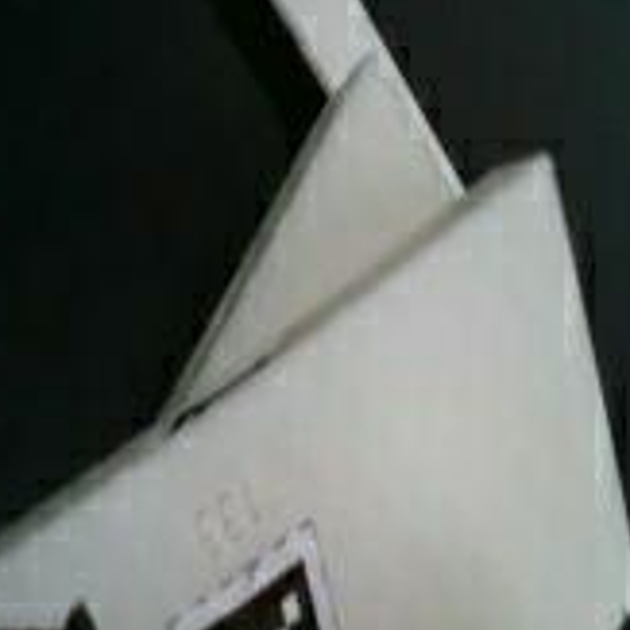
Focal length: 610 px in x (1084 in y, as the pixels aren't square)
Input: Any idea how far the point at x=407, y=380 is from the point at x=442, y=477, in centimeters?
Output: 1.1
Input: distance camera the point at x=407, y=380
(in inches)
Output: 3.9
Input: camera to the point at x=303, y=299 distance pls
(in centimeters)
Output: 12.8
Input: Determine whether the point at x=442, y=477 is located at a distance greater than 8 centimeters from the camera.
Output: yes
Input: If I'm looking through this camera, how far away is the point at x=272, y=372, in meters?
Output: 0.098
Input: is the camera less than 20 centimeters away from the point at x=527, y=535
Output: yes
